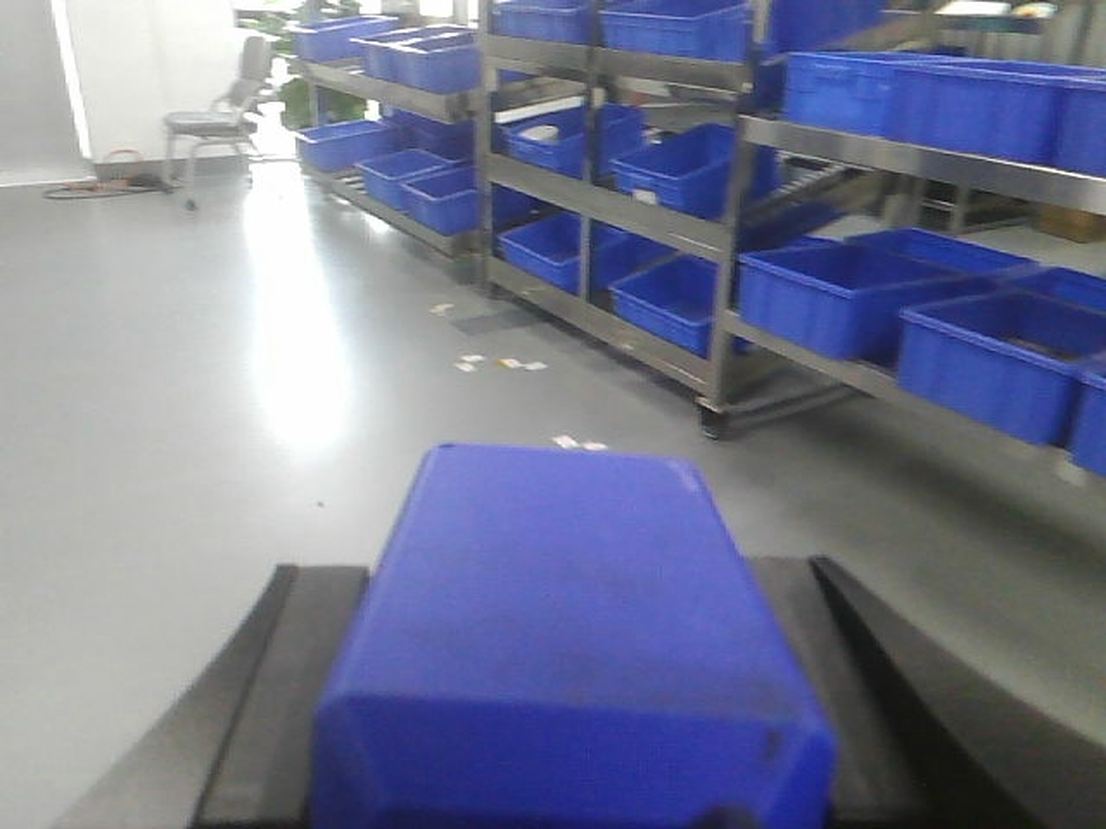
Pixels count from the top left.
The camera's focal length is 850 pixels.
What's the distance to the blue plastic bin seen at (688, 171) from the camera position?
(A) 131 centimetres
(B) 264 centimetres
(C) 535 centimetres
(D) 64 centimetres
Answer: (B) 264 centimetres
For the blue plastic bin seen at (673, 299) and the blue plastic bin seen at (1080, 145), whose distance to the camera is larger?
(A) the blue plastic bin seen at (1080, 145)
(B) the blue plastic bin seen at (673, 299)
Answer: (B) the blue plastic bin seen at (673, 299)
